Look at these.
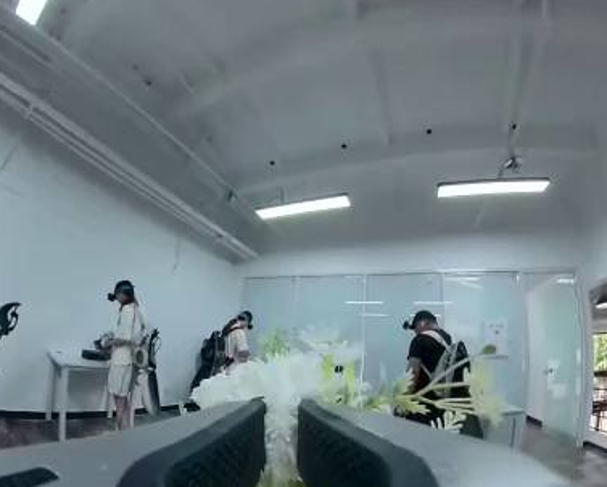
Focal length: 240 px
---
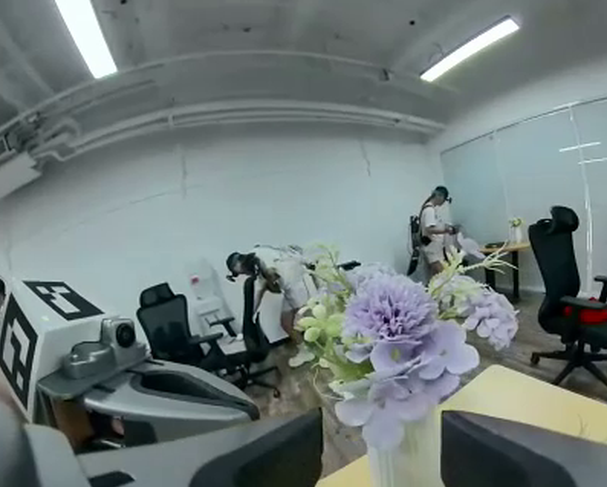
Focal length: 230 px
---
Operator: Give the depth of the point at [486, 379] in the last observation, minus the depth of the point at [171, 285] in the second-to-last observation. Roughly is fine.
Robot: -3.0 m.
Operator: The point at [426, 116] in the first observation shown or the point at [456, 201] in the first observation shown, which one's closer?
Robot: The point at [426, 116] in the first observation shown.
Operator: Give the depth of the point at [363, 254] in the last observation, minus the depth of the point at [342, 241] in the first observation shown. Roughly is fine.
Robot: -0.9 m.
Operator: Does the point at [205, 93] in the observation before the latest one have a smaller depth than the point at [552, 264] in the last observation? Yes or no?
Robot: No.
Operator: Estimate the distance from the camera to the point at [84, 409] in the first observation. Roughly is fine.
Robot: 1.8 m.
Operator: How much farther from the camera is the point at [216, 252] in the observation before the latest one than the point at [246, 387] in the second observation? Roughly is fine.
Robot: 2.2 m.
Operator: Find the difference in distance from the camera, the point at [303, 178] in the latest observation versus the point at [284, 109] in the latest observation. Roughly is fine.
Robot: 0.5 m.
